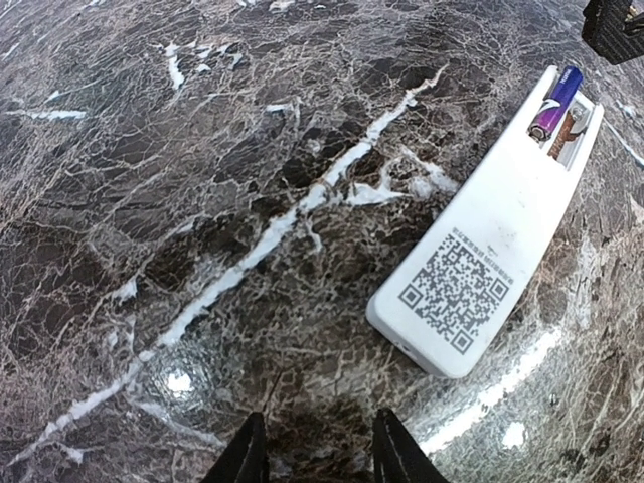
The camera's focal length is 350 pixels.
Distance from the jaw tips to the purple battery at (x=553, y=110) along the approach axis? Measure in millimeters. 63 mm
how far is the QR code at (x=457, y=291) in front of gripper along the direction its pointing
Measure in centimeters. 1.5 cm
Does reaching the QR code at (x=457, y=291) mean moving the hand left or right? right
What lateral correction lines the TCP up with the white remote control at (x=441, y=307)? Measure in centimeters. right 3.3 cm
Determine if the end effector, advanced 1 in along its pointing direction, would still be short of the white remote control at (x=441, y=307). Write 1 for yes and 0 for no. 0
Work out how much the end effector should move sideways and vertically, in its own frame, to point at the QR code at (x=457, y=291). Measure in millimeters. right 38 mm; up 38 mm
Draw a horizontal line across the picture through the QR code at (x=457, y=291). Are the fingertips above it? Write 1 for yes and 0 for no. 0
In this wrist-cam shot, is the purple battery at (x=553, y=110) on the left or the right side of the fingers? right
